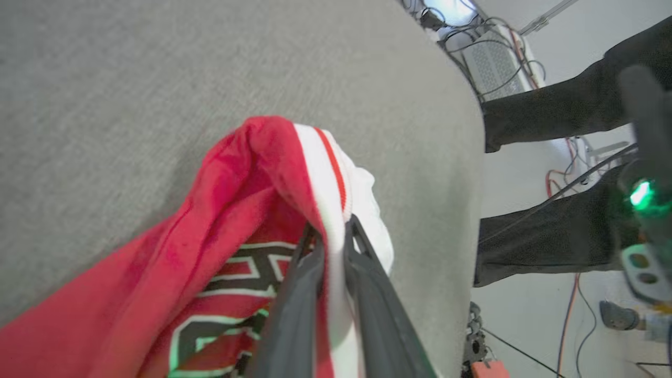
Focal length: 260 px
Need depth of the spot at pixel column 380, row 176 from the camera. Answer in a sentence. The spot at pixel column 380, row 176 is at a depth of 20.5 cm.
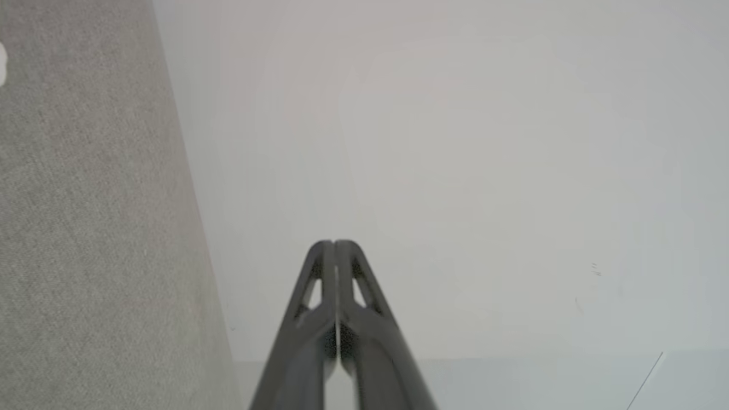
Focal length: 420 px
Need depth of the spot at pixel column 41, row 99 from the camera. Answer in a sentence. The spot at pixel column 41, row 99 is at a depth of 19.2 cm.
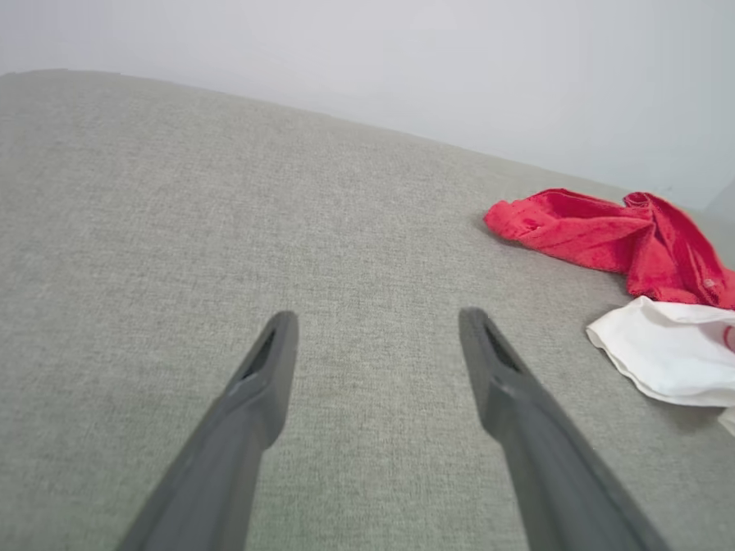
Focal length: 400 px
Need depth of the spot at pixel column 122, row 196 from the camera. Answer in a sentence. The spot at pixel column 122, row 196 is at a depth of 25.7 cm.
